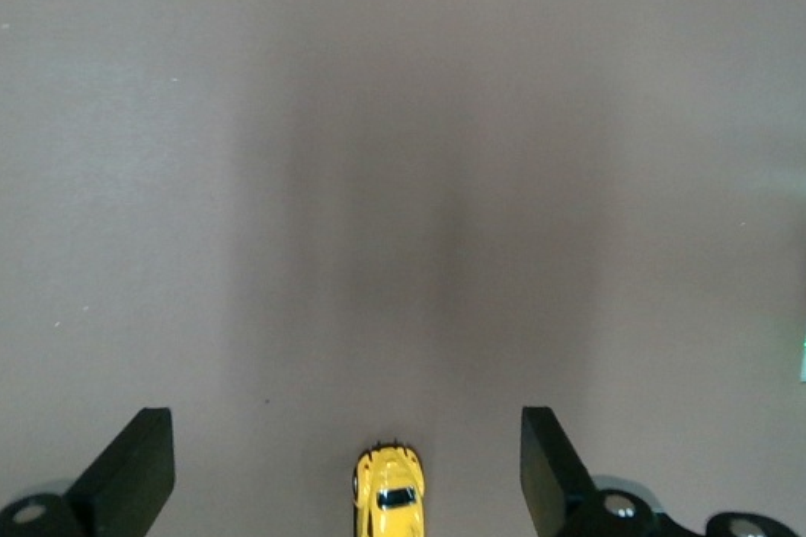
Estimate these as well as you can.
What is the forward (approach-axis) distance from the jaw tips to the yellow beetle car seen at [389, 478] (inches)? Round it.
about 8 inches

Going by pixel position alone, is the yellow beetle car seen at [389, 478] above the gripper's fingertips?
no

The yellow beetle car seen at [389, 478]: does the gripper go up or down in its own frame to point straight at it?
down

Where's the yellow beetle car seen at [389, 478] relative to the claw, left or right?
right

